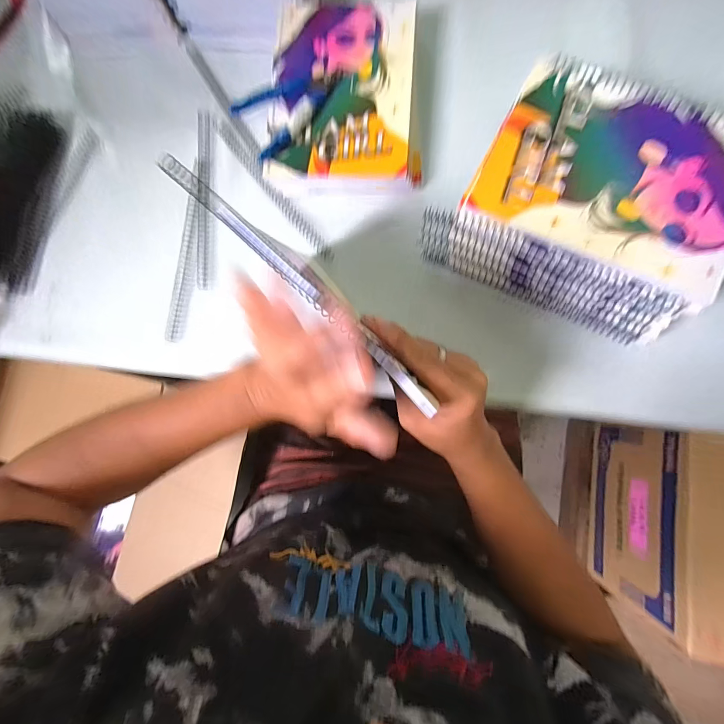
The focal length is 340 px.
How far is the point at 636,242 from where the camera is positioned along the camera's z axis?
277 millimetres

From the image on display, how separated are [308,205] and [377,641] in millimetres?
384

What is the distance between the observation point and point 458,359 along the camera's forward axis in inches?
9.59

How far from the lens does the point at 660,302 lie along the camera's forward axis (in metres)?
0.28

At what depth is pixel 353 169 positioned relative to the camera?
1.147ft

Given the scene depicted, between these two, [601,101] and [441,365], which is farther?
[601,101]

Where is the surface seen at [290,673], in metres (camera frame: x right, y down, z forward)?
(-0.036, 0.156, 0.166)

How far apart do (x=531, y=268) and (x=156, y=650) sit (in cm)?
37.6

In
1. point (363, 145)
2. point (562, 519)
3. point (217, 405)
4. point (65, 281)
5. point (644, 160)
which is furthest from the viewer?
point (562, 519)

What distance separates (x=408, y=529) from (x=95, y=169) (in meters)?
0.56

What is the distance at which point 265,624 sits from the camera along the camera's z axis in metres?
0.19

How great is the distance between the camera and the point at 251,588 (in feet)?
0.69

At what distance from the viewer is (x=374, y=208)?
0.37 meters

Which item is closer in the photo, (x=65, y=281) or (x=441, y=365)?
(x=441, y=365)

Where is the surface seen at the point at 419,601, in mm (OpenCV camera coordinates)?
(39, 164, 233)

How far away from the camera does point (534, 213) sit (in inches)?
11.30

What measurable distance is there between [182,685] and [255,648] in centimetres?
3.8

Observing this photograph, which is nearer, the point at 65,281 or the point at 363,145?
the point at 363,145

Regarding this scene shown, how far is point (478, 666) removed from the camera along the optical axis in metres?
0.20

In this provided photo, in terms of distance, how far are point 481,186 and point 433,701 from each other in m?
0.35

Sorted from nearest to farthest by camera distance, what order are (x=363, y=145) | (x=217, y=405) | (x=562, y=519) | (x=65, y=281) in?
(x=217, y=405) → (x=363, y=145) → (x=65, y=281) → (x=562, y=519)

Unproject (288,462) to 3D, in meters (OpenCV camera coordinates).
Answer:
(-0.101, 0.137, 0.459)

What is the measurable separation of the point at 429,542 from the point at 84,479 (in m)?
0.35
